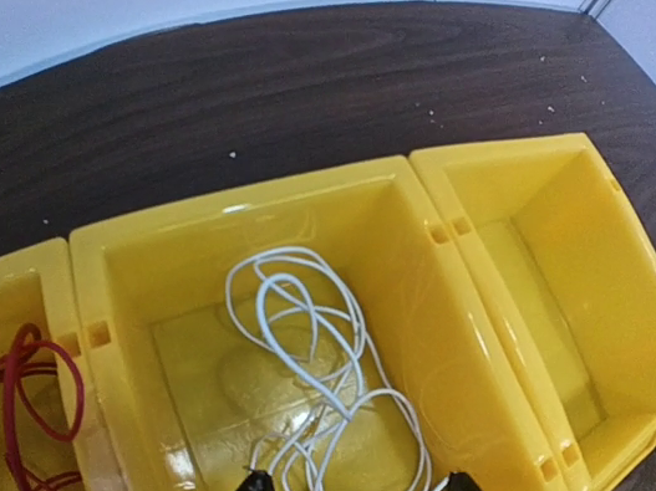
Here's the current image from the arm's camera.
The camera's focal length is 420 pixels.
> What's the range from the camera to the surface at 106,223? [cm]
12cm
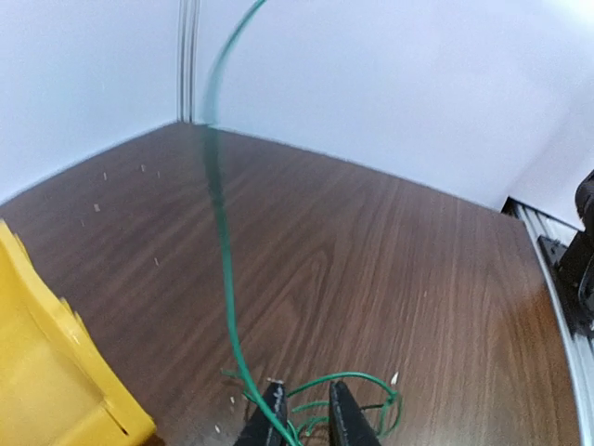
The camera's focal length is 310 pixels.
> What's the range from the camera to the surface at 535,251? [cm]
37cm
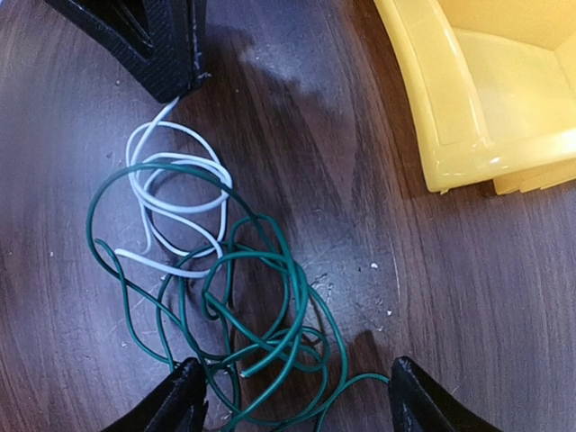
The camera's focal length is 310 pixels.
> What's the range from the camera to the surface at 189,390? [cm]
7cm
